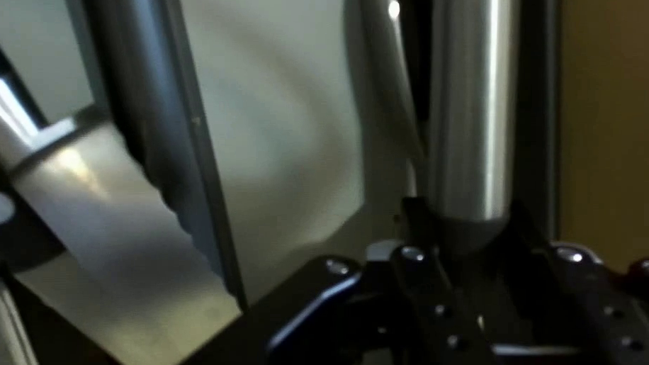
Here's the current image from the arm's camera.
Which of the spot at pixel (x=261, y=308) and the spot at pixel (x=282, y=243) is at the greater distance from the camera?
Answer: the spot at pixel (x=282, y=243)
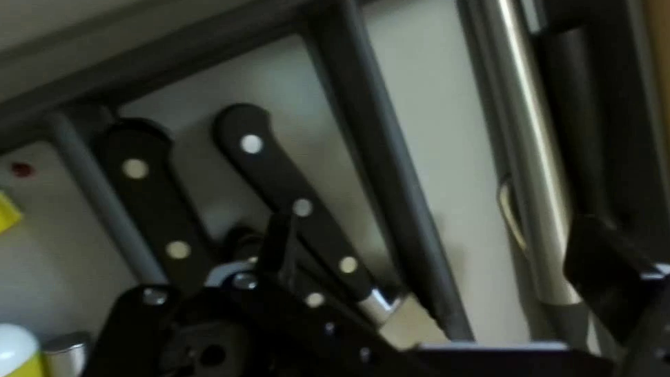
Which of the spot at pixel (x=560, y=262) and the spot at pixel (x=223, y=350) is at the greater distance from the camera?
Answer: the spot at pixel (x=560, y=262)
